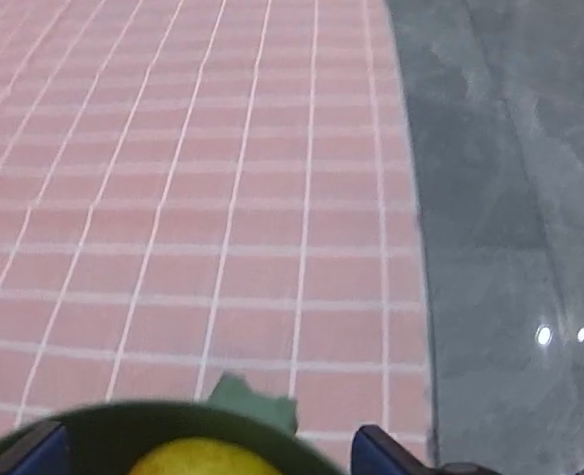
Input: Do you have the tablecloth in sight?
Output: yep
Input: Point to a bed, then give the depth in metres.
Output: No bed in view, so I can't say.
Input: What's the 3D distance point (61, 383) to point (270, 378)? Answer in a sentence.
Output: The distance is about 0.11 metres.
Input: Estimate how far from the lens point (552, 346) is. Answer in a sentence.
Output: It's roughly 0.80 metres from the lens.
